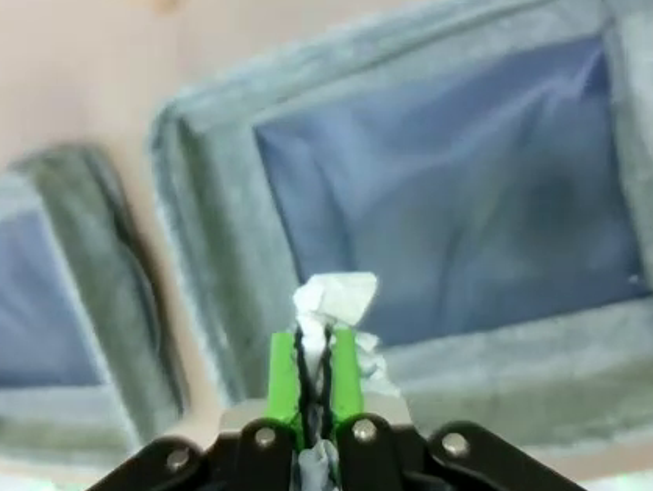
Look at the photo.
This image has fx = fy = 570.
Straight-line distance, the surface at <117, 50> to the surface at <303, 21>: 13.1 cm.
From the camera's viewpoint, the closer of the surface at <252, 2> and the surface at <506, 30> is the surface at <506, 30>.
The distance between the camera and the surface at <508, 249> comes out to 32.1 cm.
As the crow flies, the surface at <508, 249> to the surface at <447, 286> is 4.3 cm.
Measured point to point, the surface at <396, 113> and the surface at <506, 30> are 7.7 cm apart.
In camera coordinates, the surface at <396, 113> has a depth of 31.2 cm.
